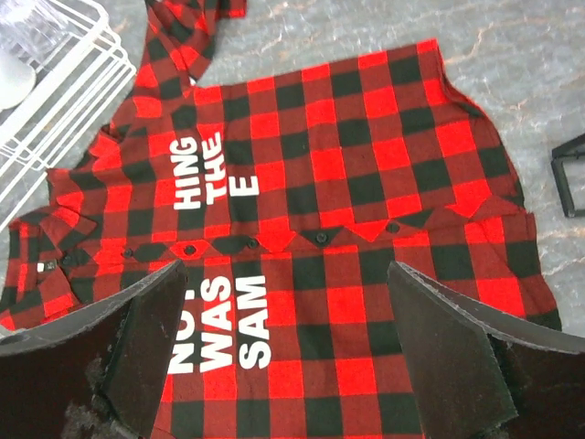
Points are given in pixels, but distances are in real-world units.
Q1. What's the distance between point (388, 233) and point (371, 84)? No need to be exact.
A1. Around 0.21 metres, point to point.

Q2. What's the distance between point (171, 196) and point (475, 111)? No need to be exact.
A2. Around 0.40 metres, point to point.

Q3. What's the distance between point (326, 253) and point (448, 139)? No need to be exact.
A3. Around 0.20 metres, point to point.

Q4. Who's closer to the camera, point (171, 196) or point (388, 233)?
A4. Point (388, 233) is closer.

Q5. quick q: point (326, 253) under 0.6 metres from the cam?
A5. yes

